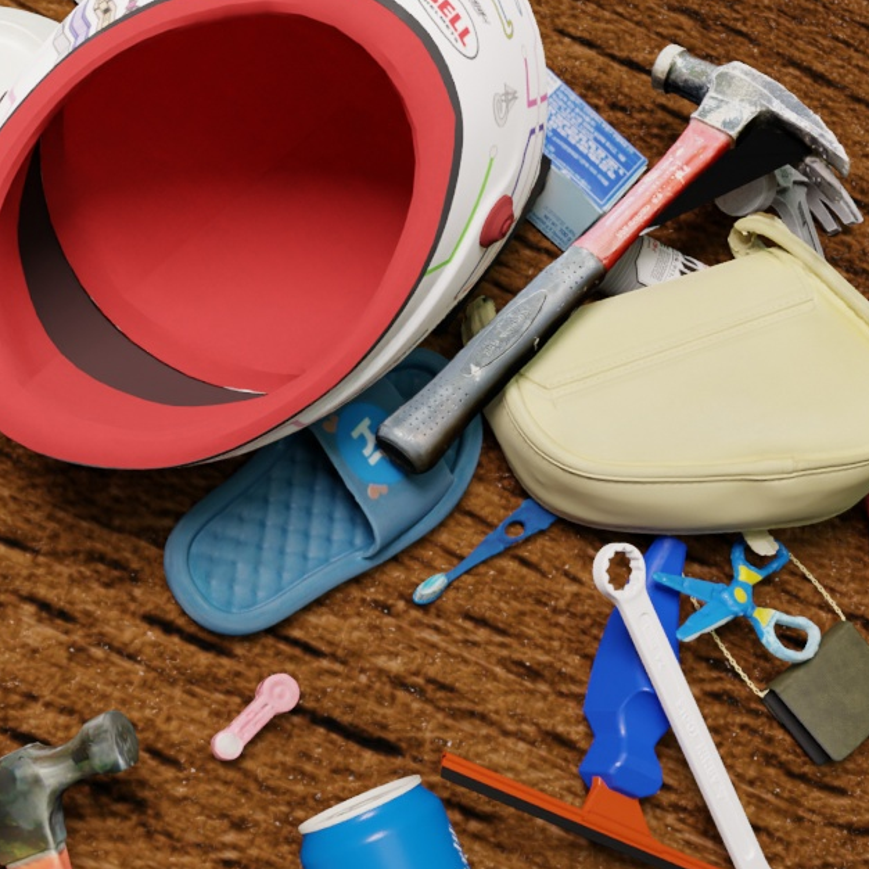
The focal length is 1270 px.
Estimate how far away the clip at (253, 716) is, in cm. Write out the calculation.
Edges: (212, 753), (295, 680)
Physical size ≈ 5.9 cm
Apparent size = sqrt((295 - 212)^2 + (753 - 680)^2) = 111 px
Depth = focal length * physical size / apparent size = 1270 * 5.9 / 111 = 67.5 cm
